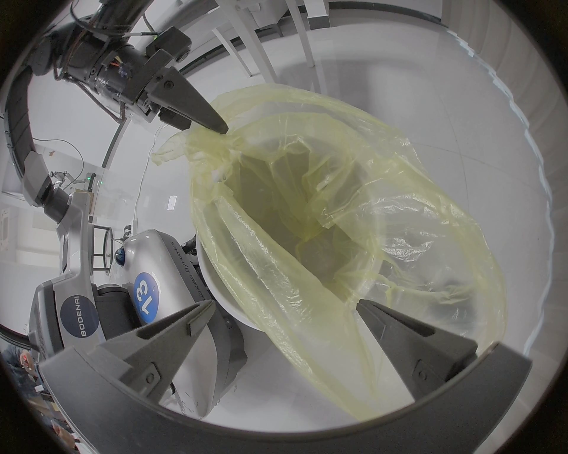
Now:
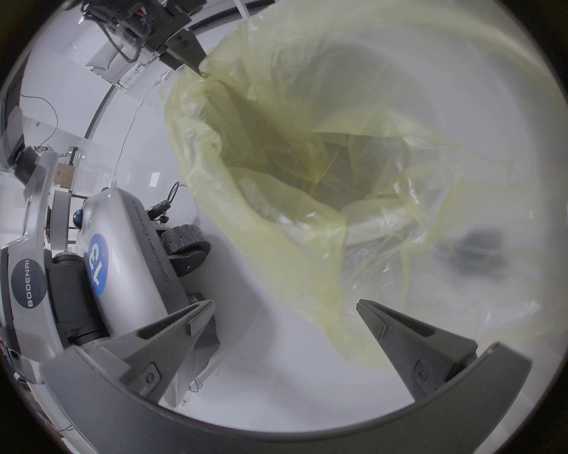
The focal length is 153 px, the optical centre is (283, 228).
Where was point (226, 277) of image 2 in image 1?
hidden
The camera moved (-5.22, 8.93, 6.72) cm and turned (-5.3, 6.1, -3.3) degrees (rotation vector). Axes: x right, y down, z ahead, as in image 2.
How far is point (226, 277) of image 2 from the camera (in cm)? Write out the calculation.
Match in image 1: hidden, so can't triangulate
Estimated depth ≈ 35.7 cm
